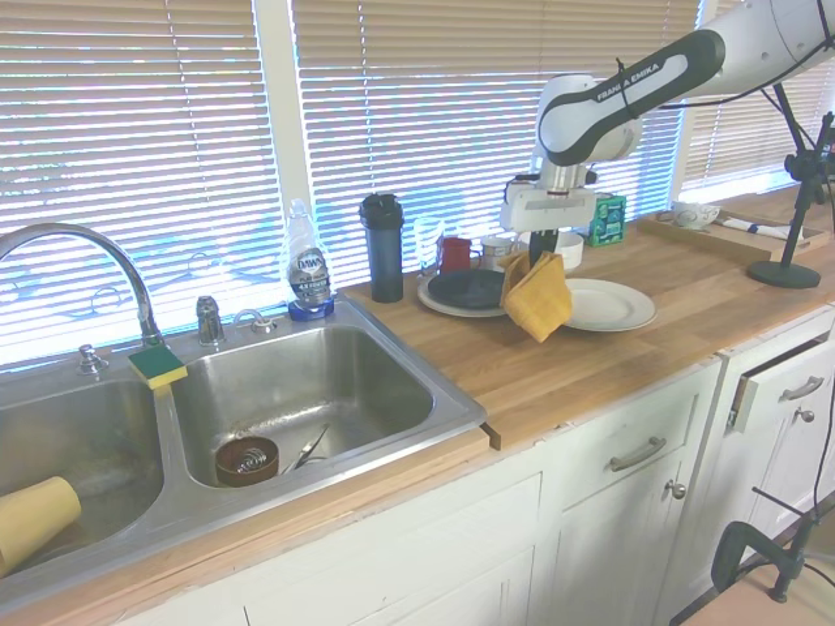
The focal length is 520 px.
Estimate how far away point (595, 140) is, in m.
0.722
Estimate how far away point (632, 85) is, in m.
0.664
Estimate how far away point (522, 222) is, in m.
0.895
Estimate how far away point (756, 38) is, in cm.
58.8
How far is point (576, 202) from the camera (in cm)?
94.1
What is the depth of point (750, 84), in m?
0.625
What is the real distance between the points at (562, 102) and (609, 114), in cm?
7.5
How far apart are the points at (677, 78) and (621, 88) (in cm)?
6.8
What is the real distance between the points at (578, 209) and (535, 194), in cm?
11.1
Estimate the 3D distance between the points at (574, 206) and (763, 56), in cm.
37.8
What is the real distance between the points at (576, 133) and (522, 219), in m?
0.196
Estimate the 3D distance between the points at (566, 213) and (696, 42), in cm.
35.9
